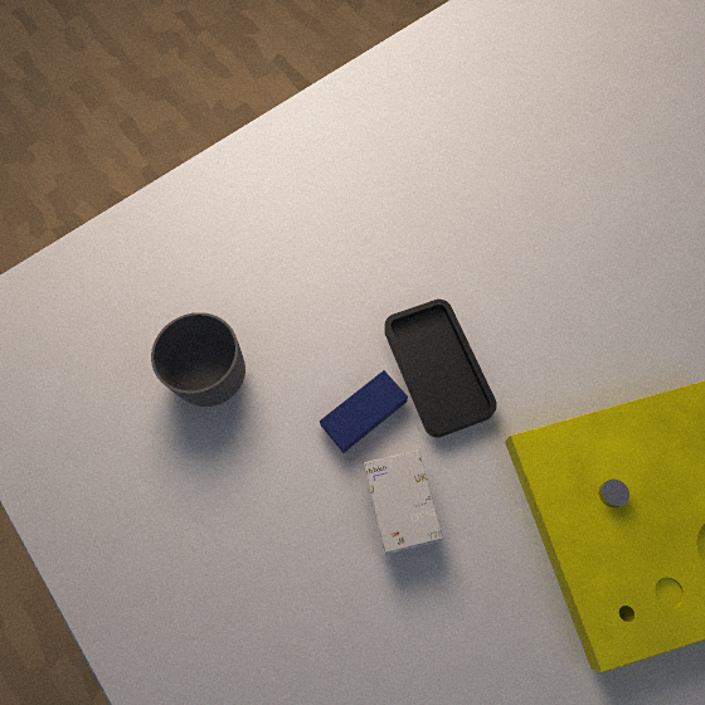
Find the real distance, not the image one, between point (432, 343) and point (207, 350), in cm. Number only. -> 19.5
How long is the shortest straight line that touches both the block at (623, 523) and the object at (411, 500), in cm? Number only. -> 7.2
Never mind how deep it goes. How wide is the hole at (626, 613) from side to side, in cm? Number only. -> 1.1
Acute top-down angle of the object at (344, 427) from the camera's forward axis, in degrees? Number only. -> 55
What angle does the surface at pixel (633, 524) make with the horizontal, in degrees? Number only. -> 0
